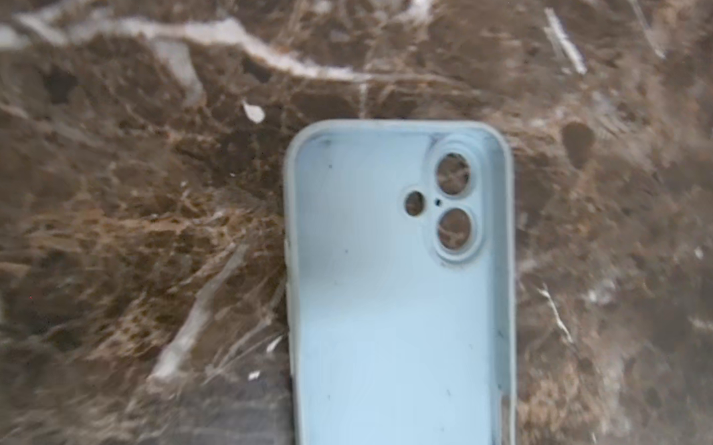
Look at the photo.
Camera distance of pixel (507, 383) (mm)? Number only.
159
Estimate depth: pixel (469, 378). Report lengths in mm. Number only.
156
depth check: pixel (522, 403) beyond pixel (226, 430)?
yes
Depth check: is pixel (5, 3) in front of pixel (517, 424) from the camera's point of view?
yes
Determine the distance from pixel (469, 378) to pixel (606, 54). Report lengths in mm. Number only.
128
